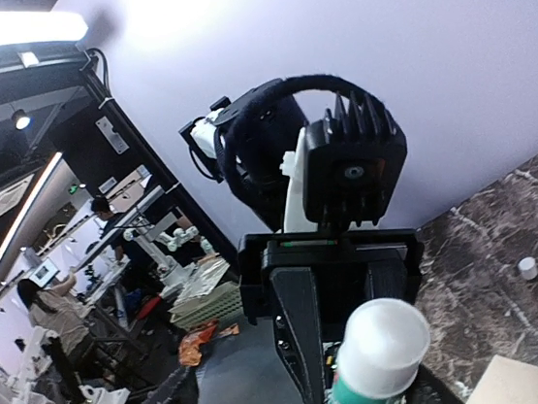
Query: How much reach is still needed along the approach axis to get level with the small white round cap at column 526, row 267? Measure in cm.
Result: 25.0cm ahead.
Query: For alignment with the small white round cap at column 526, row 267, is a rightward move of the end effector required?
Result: Yep.
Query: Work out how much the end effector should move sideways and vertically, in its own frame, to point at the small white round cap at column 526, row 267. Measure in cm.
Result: Go 30.8cm to the right and 14.2cm down.
